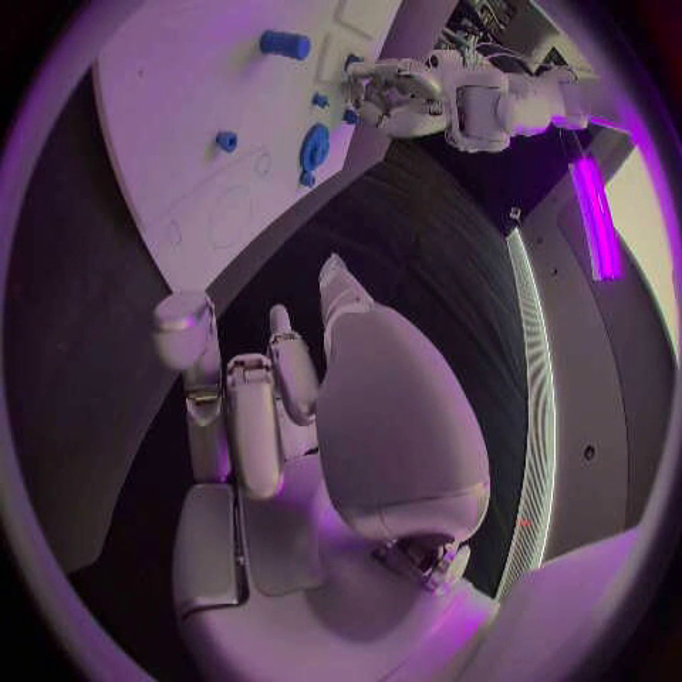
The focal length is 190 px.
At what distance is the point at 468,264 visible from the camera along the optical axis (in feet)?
3.87

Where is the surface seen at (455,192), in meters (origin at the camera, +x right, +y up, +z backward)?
(1.332, 1.328, -1.636)

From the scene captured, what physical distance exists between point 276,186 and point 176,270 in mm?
158

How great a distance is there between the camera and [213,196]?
14.0 cm

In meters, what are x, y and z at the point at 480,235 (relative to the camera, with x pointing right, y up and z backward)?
(1.428, 0.836, -1.447)

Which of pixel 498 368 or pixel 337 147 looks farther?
pixel 498 368

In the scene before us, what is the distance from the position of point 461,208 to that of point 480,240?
36.4 centimetres

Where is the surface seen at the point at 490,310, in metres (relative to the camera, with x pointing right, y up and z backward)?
(1.098, 0.174, -1.083)

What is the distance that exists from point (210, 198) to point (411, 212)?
1.42 meters

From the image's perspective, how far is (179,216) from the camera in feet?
0.38

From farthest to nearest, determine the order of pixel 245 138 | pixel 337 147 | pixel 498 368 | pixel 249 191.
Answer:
pixel 498 368, pixel 337 147, pixel 249 191, pixel 245 138

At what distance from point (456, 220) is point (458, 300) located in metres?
0.83

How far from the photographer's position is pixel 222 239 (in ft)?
0.61

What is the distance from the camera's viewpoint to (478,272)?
1190mm

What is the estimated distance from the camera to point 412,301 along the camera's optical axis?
933 mm

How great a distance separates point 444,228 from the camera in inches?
49.71

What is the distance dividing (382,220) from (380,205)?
5.39 inches

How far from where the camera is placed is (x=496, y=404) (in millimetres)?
857

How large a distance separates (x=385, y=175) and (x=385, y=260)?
82.4 cm

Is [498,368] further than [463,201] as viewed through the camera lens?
No

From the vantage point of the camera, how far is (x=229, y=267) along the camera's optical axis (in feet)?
0.78

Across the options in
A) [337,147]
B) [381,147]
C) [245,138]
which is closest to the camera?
[245,138]

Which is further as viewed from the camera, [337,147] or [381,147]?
[381,147]
